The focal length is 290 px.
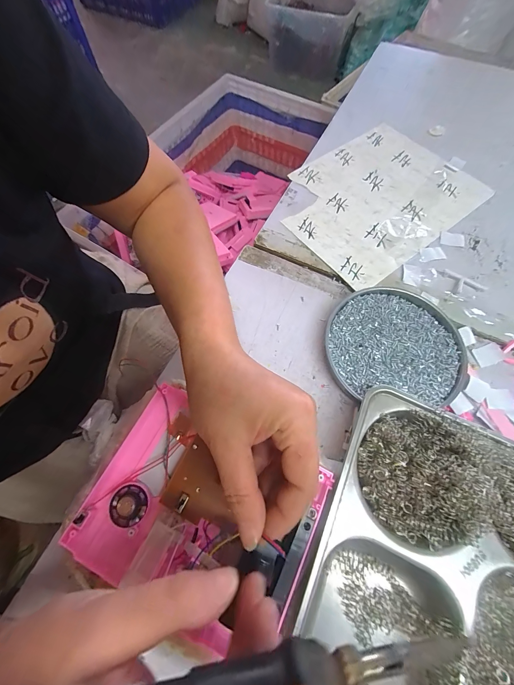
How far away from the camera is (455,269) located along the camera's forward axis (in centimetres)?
34.0

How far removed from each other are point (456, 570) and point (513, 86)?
0.730 metres

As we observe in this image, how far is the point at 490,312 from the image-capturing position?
322 millimetres

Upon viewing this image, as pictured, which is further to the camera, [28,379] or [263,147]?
[263,147]

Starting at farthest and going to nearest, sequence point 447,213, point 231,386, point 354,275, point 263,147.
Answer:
point 263,147 → point 447,213 → point 354,275 → point 231,386

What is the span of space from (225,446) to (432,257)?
33.8 centimetres

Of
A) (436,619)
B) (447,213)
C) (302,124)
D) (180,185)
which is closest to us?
(436,619)

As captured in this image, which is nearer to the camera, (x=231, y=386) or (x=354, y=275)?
(x=231, y=386)

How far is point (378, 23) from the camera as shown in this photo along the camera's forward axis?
1.267m

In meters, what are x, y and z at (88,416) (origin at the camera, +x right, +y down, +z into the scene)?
(-0.140, 0.060, 0.246)

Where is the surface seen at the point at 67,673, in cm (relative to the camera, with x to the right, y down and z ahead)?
(-7.1, 12.3, 11.5)

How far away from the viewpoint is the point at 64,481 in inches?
13.85

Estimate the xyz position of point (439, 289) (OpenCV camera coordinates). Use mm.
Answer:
(213, -63, 332)

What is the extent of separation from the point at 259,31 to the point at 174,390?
2463mm

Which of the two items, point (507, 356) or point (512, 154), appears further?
point (512, 154)

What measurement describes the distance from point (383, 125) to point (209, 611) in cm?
61.7

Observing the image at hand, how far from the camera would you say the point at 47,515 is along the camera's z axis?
385 mm

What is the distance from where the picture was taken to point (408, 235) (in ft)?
1.160

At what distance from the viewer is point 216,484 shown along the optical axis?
23.6 cm

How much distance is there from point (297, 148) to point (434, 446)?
1109mm

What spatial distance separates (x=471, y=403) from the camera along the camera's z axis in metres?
0.288

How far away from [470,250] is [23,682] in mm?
495

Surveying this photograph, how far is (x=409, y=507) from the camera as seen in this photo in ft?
0.758
